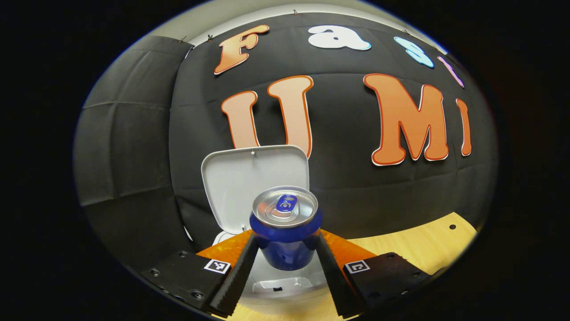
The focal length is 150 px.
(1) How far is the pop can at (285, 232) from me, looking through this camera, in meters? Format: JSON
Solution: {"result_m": 0.094}
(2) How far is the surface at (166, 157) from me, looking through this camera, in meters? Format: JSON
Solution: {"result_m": 0.493}
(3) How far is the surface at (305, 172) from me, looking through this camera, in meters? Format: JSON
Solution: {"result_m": 0.286}
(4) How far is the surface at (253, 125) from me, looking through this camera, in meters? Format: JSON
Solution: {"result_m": 0.478}
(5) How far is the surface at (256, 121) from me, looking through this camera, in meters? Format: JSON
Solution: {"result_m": 0.472}
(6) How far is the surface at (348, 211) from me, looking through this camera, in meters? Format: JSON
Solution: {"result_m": 0.445}
